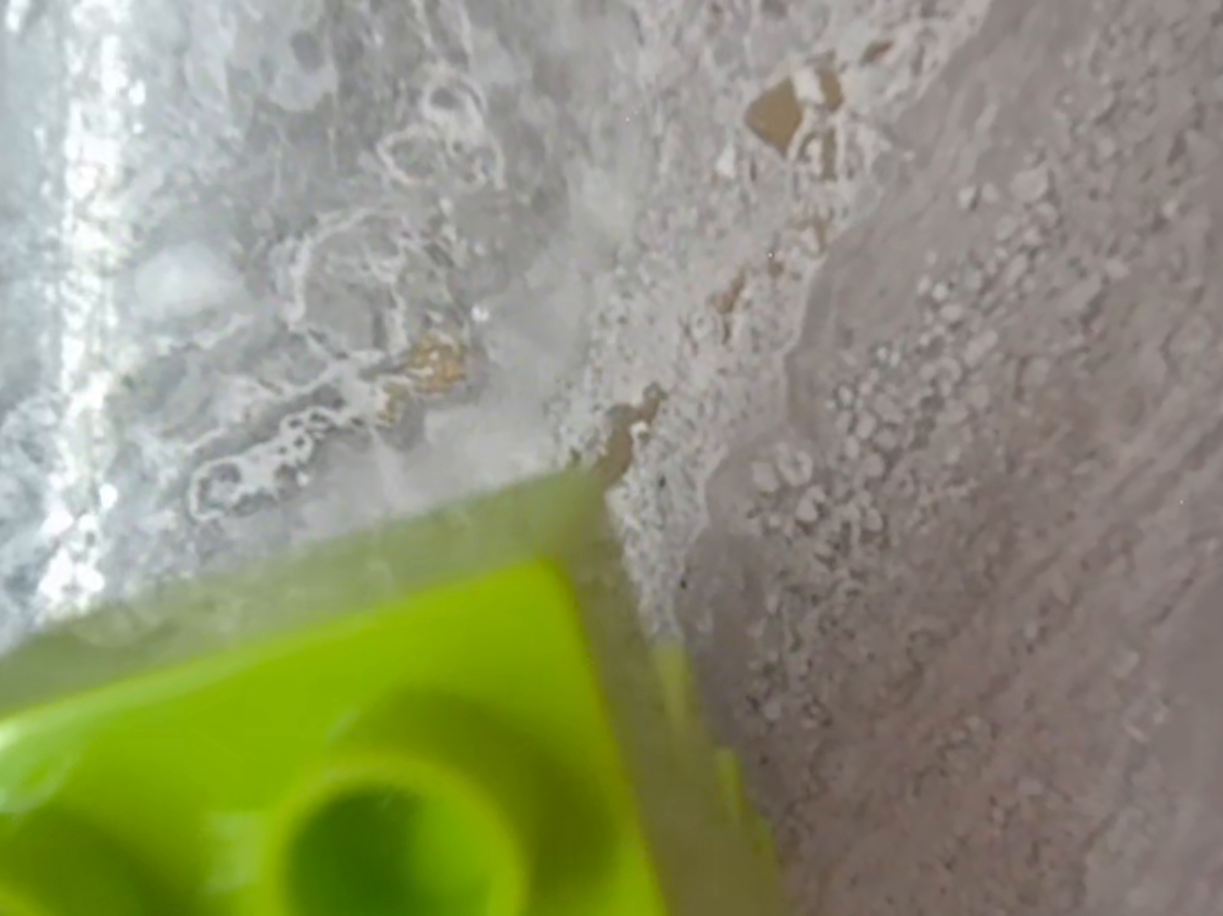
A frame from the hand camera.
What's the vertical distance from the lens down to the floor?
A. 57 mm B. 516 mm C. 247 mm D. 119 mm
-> D.
